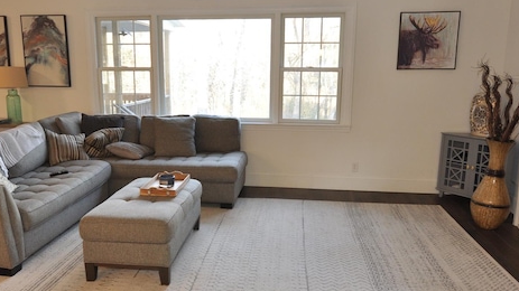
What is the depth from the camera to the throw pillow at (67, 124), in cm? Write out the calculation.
Edges: (54, 123), (80, 123)
Real span parallel to the image plane ≈ 28.9 cm
Apparent span = 80 − 54 = 26 px
Focal length ≈ 420 px
Depth = focal length × real span ÷ apparent span = 420 × 28.9 ÷ 26 = 466.8 cm
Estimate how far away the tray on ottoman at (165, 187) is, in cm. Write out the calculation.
Edges: (141, 186), (184, 186)
Real span parallel to the image plane ≈ 33.9 cm
Apparent span = 184 − 141 = 43 px
Depth = focal length × real span ÷ apparent span = 420 × 33.9 ÷ 43 = 331.1 cm
